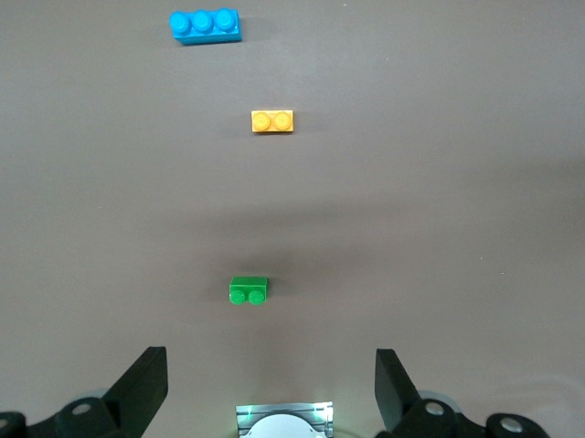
Prompt: How far past the fingertips, in the pointing direction, is the green two-stud brick? Roughly is fine. Reply in plain English.
Response: The along-axis distance from the fingertips to the green two-stud brick works out to 0.43 meters.

Prompt: Left or right of the gripper: the green two-stud brick? Reply in plain English.
Response: Measured against the claw, the green two-stud brick lies left.

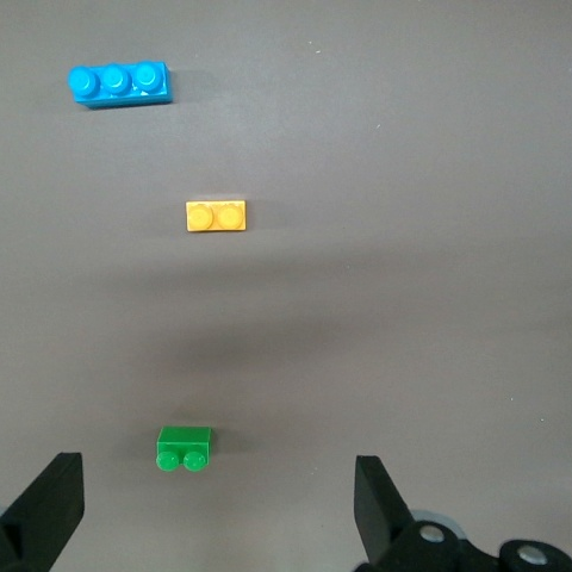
Prompt: How far past the fingertips, in the pointing direction, is the green two-stud brick? Roughly is fine. Reply in plain English.
Response: The along-axis distance from the fingertips to the green two-stud brick works out to 0.38 meters.

Prompt: Left or right of the gripper: the block at pixel (x=112, y=84)? Reply in plain English.
Response: Measured against the claw, the block at pixel (x=112, y=84) lies left.

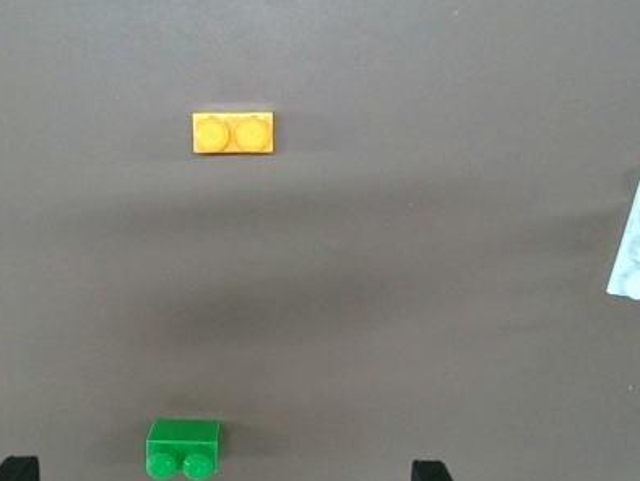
Prompt: How far past the fingertips, in the pointing direction, is the yellow block? Roughly is fine. Reply in plain English.
Response: The along-axis distance from the fingertips to the yellow block works out to 0.33 meters.

Prompt: Left or right of the gripper: the yellow block? Reply in plain English.
Response: Measured against the claw, the yellow block lies left.

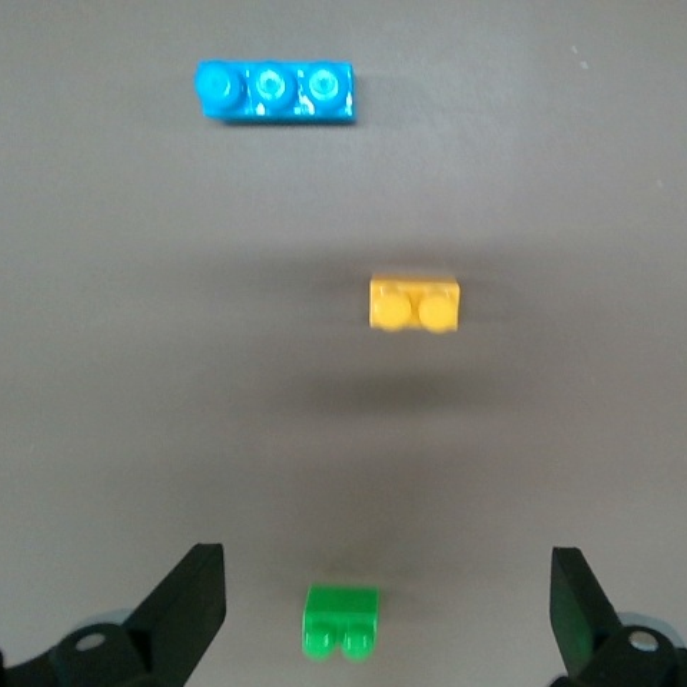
Prompt: How far past the fingertips, in the pointing direction, is the green brick? Roughly is fine. Reply in plain English.
Response: The along-axis distance from the fingertips to the green brick works out to 0.29 meters.

Prompt: Left or right of the gripper: the green brick? Reply in plain English.
Response: Measured against the claw, the green brick lies left.

